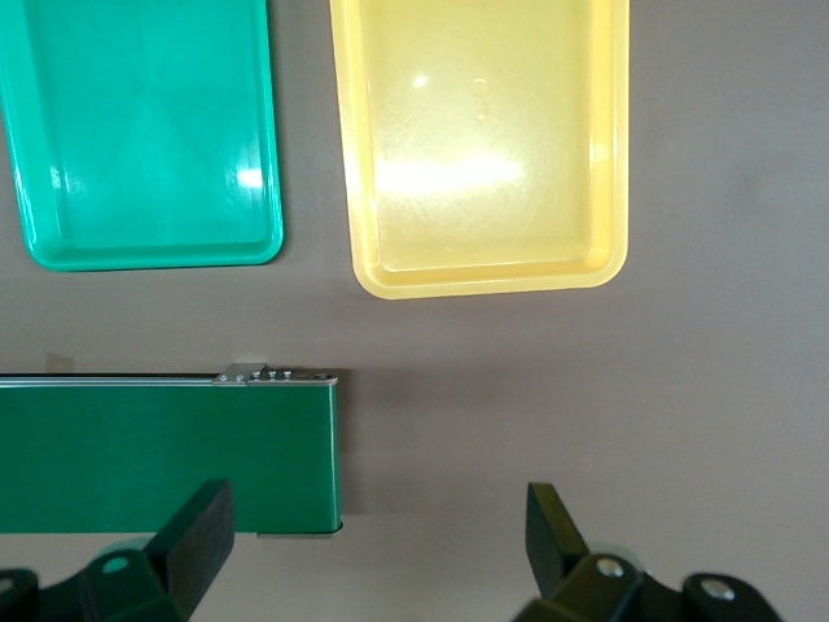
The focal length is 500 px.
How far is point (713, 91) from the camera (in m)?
0.479
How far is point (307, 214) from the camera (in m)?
0.500
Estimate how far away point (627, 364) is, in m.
0.526
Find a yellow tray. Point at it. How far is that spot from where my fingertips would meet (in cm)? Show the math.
Where the fingertips would meet: at (384, 495), depth ≈ 16.4 cm
Yellow tray: at (485, 106), depth ≈ 48.2 cm
Ahead = object depth − fingertip depth = 48.2 − 16.4 = 31.8 cm
Right of the fingertips ≈ 7.6 cm
Down from the fingertips ≈ -25.8 cm
Straight-line distance = √(ahead² + right² + down²) = √(31.8² + 7.6² + (-25.8)²) = 41.6 cm
